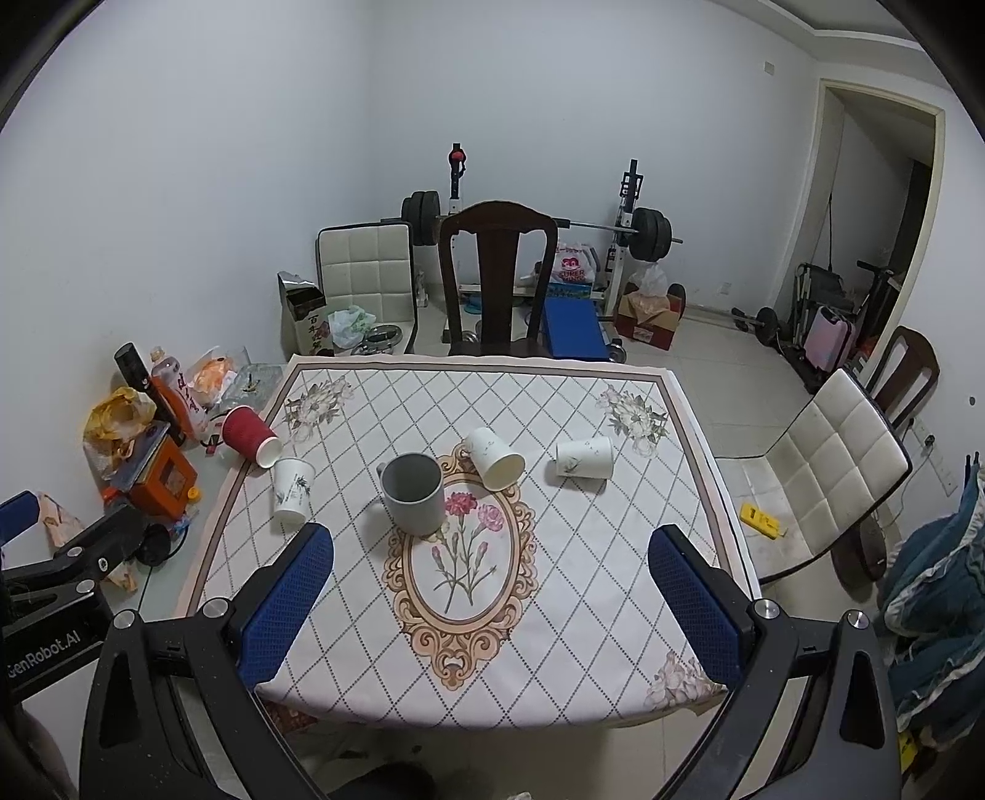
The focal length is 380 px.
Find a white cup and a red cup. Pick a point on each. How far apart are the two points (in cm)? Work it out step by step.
White cup: at (497, 462), depth: about 56.0 cm
Red cup: at (247, 434), depth: about 57.7 cm
Difference across the image: about 44.2 cm
Depth difference = 57.7 - 56.0 = 1.7 cm
Total distance = sqrt(difference across the image^2 + depth difference^2) = sqrt(44.2^2 + 1.7^2) = 44.2 cm
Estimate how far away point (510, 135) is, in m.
1.77
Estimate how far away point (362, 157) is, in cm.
161.2
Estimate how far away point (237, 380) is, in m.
0.75
